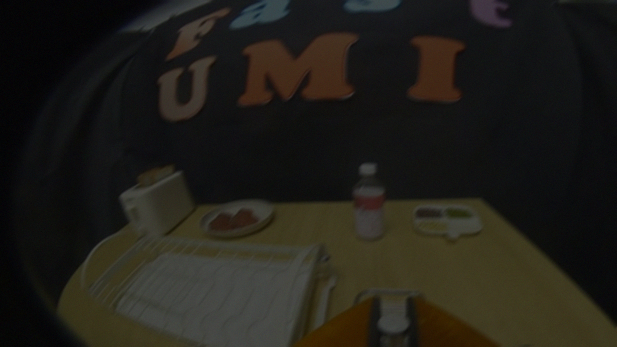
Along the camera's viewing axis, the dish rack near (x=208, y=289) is 376 millimeters out.
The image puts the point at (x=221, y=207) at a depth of 705 millimeters.
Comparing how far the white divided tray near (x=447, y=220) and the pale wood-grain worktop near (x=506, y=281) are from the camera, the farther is the white divided tray.
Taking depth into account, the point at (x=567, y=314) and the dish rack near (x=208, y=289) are 571 millimeters apart.
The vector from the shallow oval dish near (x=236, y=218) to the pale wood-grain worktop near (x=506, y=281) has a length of 605 millimeters.
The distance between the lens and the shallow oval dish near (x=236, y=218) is 636 millimeters.
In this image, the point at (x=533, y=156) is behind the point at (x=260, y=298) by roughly 213 millimeters.
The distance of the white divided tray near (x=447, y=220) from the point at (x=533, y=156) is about 397 millimeters.
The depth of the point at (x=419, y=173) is 675 millimeters.
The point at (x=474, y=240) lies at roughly 428 millimeters from the camera.
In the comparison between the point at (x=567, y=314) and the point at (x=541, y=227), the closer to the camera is the point at (x=567, y=314).
